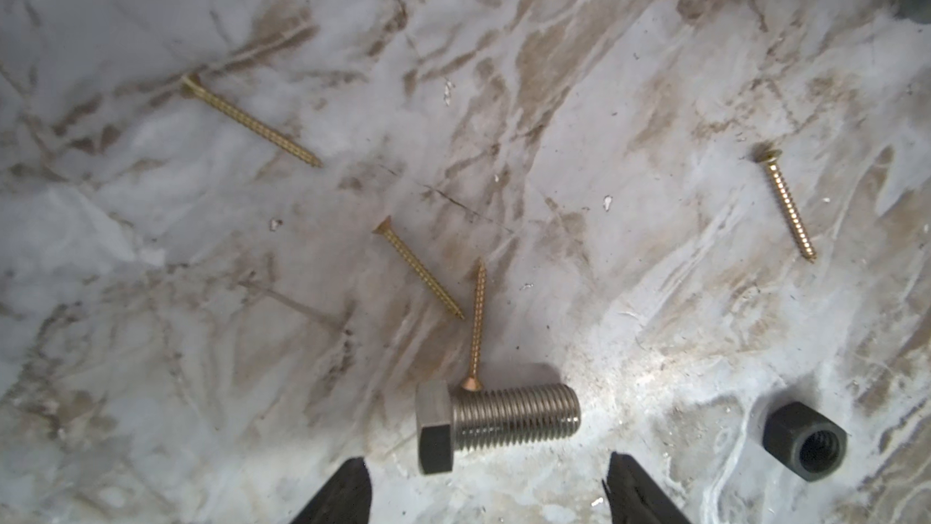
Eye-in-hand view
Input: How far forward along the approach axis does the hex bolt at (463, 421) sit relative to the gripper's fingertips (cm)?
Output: About 1.7 centimetres, forward only.
